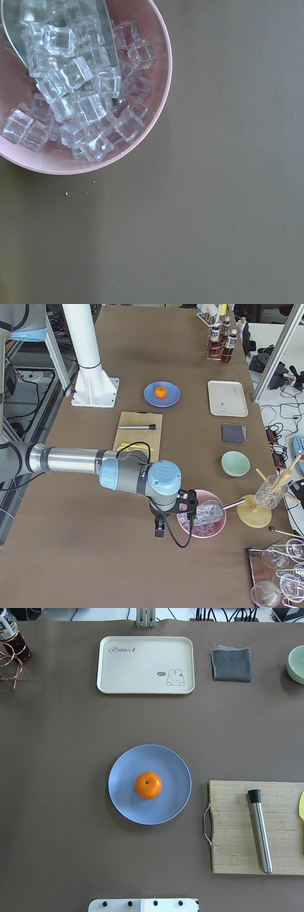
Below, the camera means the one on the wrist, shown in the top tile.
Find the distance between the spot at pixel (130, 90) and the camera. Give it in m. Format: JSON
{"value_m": 0.315}
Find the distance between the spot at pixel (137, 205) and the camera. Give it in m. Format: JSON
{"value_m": 0.361}
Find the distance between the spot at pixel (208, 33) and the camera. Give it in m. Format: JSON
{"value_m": 0.361}
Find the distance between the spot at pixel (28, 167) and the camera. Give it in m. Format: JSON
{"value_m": 0.266}
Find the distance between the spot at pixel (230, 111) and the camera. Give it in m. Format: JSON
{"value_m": 0.363}
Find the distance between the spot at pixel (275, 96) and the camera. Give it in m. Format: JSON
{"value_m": 0.365}
